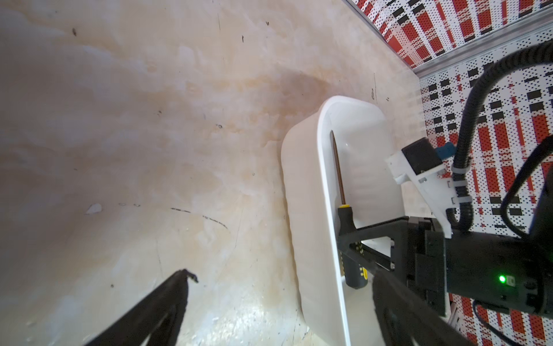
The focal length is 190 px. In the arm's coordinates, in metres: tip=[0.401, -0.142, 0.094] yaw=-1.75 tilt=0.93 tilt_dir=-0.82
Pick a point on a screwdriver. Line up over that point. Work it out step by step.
Screwdriver: pixel (337, 174)
Going straight down, the gripper lands at: (209, 257)
Offset right in the picture ≈ 0.180 m
Offset up in the picture ≈ 0.089 m
Picture right, in the arm's axes = (cos(yaw), sin(yaw)) = (cos(-1.75), sin(-1.75)) = (-0.178, -0.984)
Picture up, in the arm's axes = (-sin(yaw), cos(yaw)) = (0.984, -0.178)
Move = offset right × picture right + offset up × picture up = 0.180 × (-0.178, -0.984) + 0.089 × (0.984, -0.178) = (0.056, -0.193) m
Target = tip + move = (0.401, -0.142) + (0.056, -0.193) = (0.457, -0.335) m
Distance to move = √(0.056² + (-0.193)²) = 0.201 m
Already lined up (within 0.02 m)? 0.201 ≥ 0.02, so no
